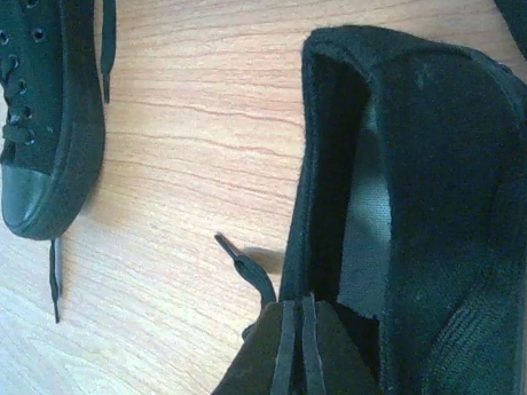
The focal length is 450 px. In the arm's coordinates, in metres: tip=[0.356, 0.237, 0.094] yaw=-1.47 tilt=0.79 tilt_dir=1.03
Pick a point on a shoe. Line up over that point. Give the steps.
Shoe: pixel (441, 212)
Going straight down, the gripper lands at: (444, 260)
Offset right in the image ~ 0.016 m
Offset up in the image ~ 0.021 m
Image right, in the arm's axes = (cos(yaw), sin(yaw)) = (cos(-1.47), sin(-1.47)) = (0.101, -0.995)
Image up, in the arm's axes = (-sin(yaw), cos(yaw)) = (0.995, 0.101)
Move = offset right * image right + offset up * image up = 0.016 * (0.101, -0.995) + 0.021 * (0.995, 0.101) = (0.023, -0.014) m
Goal = tip + move = (0.356, 0.237) + (0.023, -0.014) = (0.379, 0.223) m
Distance to move = sqrt(0.023**2 + (-0.014)**2) = 0.027 m
Lined up to begin with (within 0.02 m)? 0.027 >= 0.02, so no
